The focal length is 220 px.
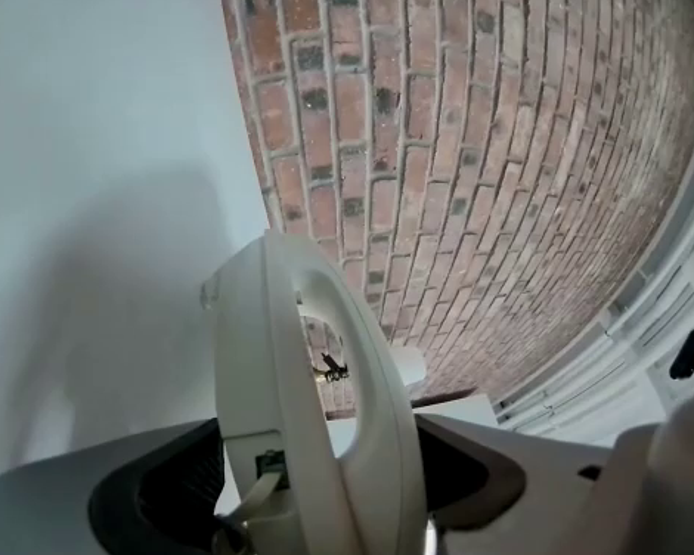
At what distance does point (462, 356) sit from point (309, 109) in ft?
3.605

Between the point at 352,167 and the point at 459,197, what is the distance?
0.779 ft

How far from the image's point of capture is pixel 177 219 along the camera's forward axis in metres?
0.127

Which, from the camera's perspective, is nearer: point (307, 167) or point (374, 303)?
point (307, 167)

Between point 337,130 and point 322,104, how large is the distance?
1.89 inches

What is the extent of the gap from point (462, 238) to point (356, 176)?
0.991ft

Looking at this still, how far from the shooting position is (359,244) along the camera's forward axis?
1.624ft

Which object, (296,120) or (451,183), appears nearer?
(296,120)

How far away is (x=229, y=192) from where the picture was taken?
23.0 centimetres

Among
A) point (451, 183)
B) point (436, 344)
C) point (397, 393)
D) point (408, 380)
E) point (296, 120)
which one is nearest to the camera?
point (397, 393)

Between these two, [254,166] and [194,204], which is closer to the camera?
[194,204]

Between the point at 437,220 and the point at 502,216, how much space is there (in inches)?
7.05

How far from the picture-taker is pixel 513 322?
84.2 cm

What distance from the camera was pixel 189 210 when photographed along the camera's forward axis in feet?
0.470

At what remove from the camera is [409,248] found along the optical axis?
20.61 inches

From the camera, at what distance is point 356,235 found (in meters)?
0.479

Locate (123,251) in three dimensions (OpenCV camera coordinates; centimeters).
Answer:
(-10.5, -1.7, 7.6)

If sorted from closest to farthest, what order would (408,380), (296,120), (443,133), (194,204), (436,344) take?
1. (194,204)
2. (296,120)
3. (443,133)
4. (408,380)
5. (436,344)

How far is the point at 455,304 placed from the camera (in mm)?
695

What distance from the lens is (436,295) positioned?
25.61 inches

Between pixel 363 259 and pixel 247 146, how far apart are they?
0.329 meters

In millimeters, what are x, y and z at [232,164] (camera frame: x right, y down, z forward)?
(-135, -144, 243)

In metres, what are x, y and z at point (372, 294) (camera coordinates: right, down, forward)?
(0.070, 0.045, 0.606)
